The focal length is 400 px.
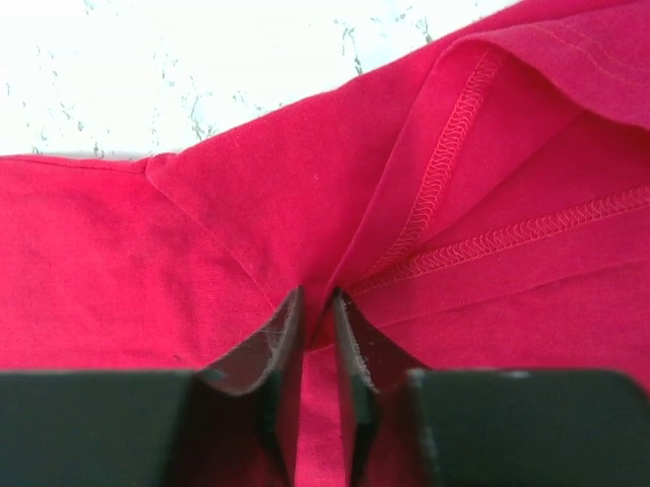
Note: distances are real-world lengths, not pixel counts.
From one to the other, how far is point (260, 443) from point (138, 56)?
0.164 metres

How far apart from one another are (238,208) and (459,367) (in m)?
0.102

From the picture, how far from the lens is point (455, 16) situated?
14.5 cm

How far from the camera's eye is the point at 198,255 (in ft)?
0.532

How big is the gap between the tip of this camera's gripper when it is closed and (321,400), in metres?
0.041

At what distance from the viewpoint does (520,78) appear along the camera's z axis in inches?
5.08

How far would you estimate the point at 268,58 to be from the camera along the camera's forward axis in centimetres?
15.7

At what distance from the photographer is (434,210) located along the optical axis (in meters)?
0.139

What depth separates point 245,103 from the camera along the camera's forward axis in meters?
0.160

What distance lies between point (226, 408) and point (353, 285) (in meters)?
0.105

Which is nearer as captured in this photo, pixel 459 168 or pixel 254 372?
pixel 254 372

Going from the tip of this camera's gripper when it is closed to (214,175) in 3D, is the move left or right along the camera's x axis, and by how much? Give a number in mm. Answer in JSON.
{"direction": "left", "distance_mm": 39}

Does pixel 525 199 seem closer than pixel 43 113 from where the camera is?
Yes

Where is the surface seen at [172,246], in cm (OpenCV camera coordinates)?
(-6.2, 0.1, 16.3)

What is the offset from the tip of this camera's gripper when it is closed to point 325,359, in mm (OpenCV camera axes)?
(3, 24, 5)

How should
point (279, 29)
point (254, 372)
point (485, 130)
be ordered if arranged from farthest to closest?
1. point (279, 29)
2. point (485, 130)
3. point (254, 372)

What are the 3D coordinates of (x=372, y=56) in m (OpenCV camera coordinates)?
(0.019, -0.072, 0.151)

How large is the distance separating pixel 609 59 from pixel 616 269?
0.069 metres

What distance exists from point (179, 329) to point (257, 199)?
0.064 metres

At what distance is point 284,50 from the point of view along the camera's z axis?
0.156 m

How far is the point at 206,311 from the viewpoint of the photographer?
0.529 feet

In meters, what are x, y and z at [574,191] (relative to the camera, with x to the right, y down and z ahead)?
(0.087, -0.018, 0.136)

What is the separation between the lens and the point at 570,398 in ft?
0.108

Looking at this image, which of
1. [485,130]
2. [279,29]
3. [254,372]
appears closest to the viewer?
[254,372]

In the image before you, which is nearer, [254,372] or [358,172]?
[254,372]

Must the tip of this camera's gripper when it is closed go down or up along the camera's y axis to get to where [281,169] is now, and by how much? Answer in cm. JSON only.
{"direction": "up", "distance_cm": 4.9}

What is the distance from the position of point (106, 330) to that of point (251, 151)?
10.2 cm
